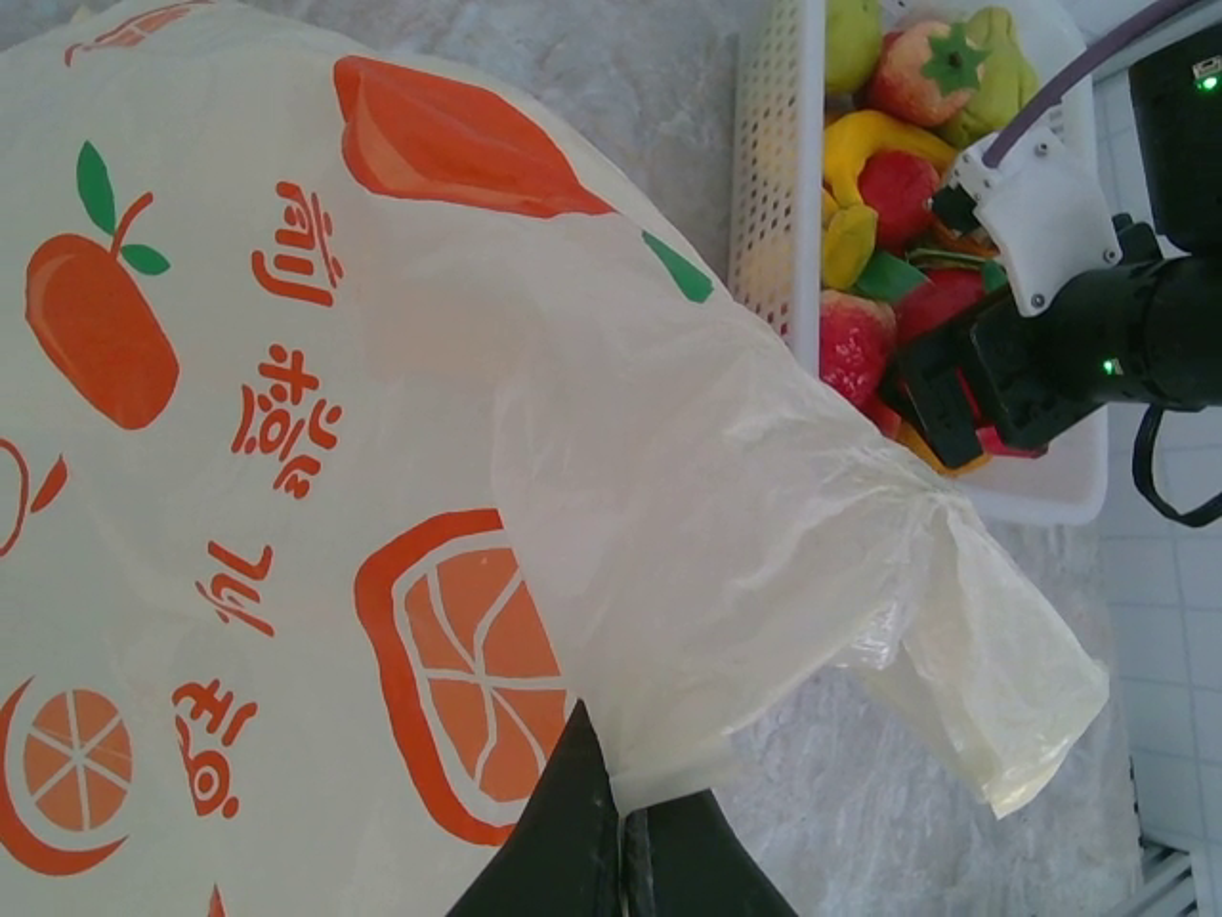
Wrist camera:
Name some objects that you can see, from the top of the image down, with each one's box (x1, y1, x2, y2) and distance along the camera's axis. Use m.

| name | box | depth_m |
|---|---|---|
| white plastic basket | [729, 0, 1107, 525] | 0.393 |
| red strawberry | [867, 21, 989, 128] | 0.396 |

